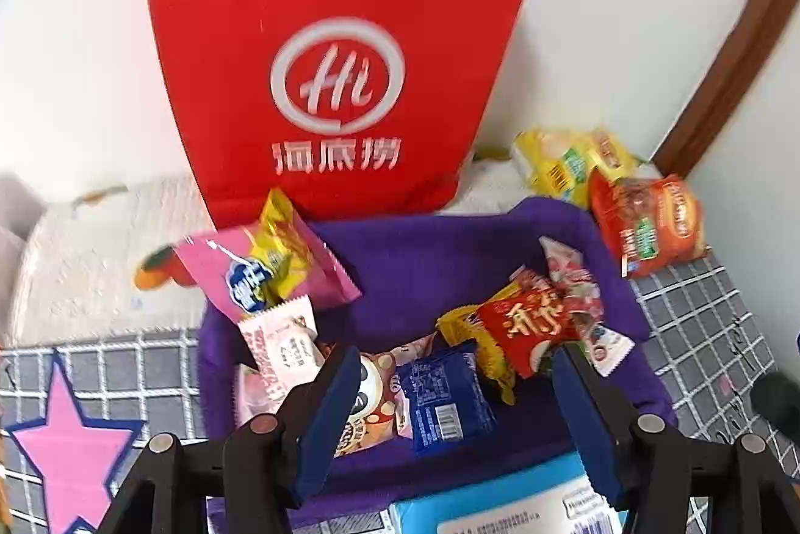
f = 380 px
Q: Tell me whether the purple fabric tray at <417, 268> has to head closer to the camera or farther from the camera to reach the red paper bag at <332, 36>.
A: closer
Q: compared to the blue packet at <448, 404>, is the purple fabric tray at <417, 268> farther from or closer to the camera?
A: farther
Q: To get the purple fabric tray at <417, 268> onto the red paper bag at <332, 36>, is the required image direction down or up?
A: up
Q: Does the blue packet at <448, 404> have a width below 8 centimetres? True or false?
A: true
Q: Which direction in the image, down or up, should the blue packet at <448, 404> be moved toward the purple fabric tray at <417, 268>?
A: up
